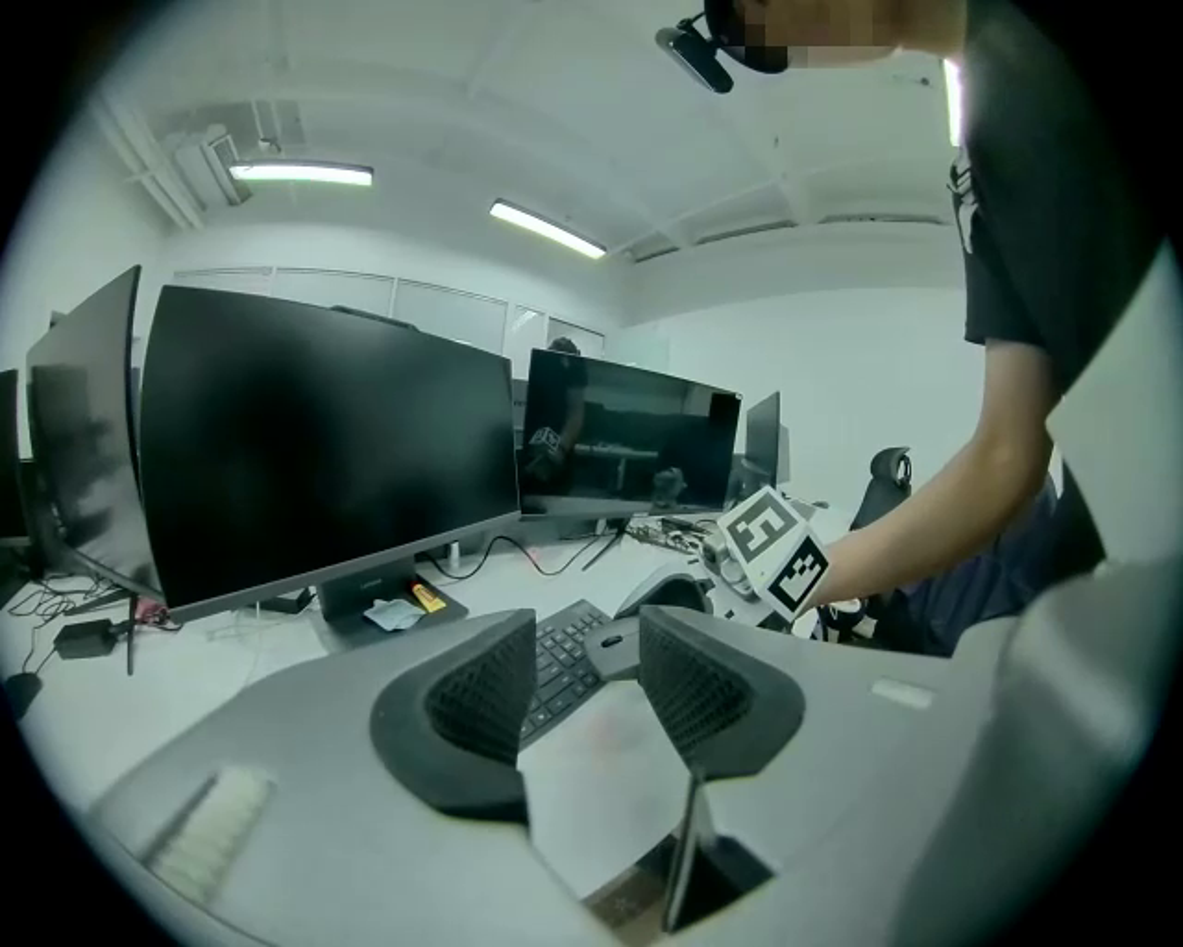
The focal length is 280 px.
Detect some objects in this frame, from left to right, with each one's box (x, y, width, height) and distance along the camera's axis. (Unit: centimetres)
black computer keyboard: [519, 599, 91, 150], 29.6 cm
black computer monitor: [519, 350, 222, 168], 62.5 cm
black computer mouse: [584, 616, 56, 65], 22.0 cm
black computer monitor: [743, 392, 37, 94], 81.3 cm

